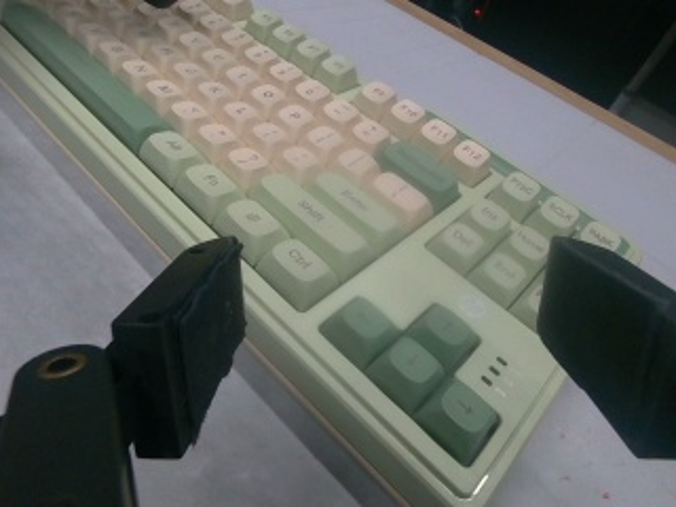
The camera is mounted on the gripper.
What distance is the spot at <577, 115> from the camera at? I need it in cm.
36.4 cm
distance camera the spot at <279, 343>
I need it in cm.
13.7 cm
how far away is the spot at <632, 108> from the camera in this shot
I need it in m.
1.401 m
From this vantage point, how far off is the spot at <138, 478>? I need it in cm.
12.1 cm
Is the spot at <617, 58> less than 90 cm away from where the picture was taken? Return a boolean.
false
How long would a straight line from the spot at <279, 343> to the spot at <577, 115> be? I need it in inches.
13.4 in
